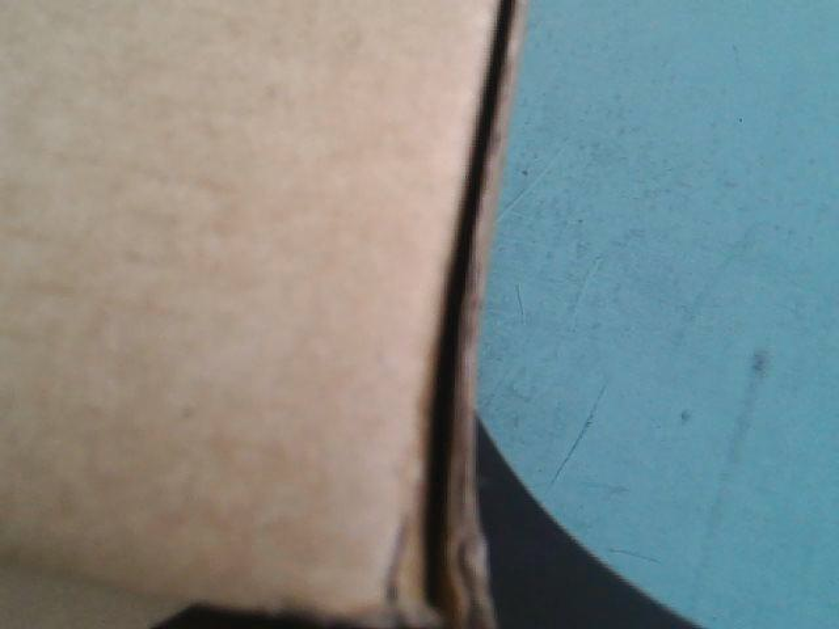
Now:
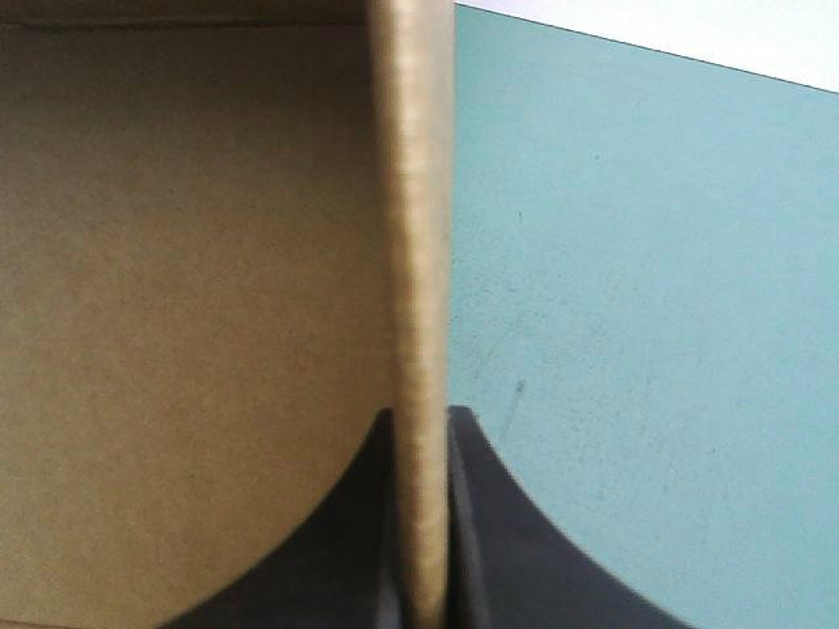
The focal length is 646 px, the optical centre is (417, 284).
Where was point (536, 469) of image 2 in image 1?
[799, 516]
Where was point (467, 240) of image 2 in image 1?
[645, 93]
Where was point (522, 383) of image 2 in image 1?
[762, 355]
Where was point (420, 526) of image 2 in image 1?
moved
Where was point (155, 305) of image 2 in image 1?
out of view
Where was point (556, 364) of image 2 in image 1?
[820, 322]
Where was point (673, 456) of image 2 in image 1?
out of view
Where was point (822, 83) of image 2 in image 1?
out of view
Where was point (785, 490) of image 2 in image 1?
out of view
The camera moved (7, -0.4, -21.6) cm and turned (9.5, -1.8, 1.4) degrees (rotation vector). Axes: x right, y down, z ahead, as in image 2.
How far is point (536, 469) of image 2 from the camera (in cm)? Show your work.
Match in image 1: (799, 516)
Lens distortion: small
Corrected for the turn = (799, 516) rotated by (-9.5, 1.8, -1.4) degrees = (866, 641)
Disparity in x = 866 - 536 = 330 px
Pixels from centre = 866 - 417 = 449 px
Depth = (focal length * move right - pixels from centre * move ahead) / disparity = (646 * 7 - 449 * (-21.6)) / 330 = (4522 - (-9698.4)) / 330 = 14220.4 / 330 = 43.1 cm
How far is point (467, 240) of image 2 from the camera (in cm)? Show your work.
Match in image 1: (645, 93)
Lens distortion: small
Corrected for the turn = (645, 93) rotated by (-9.5, 1.8, -1.4) degrees = (656, 198)
Disparity in x = 656 - 467 = 189 px
Pixels from centre = 656 - 417 = 239 px
Depth = (focal length * move right - pixels from centre * move ahead) / disparity = (646 * 7 - 239 * (-21.6)) / 189 = (4522 - (-5162.4)) / 189 = 9684.4 / 189 = 51.2 cm
